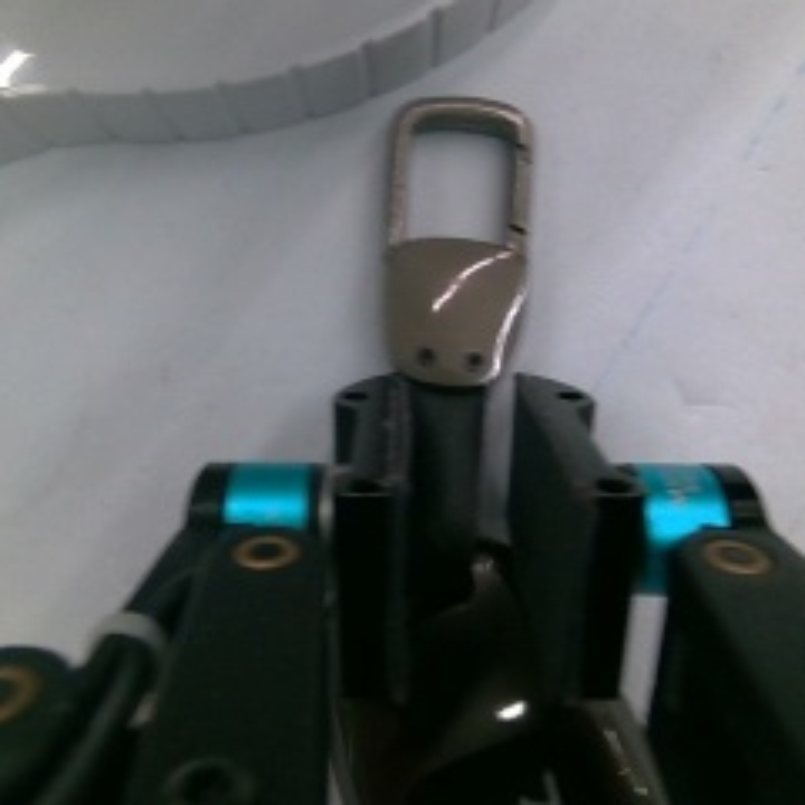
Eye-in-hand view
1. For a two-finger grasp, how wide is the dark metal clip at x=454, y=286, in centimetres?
2.1 centimetres
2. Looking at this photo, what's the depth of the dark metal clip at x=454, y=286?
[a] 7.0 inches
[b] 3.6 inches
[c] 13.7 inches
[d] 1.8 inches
[b]
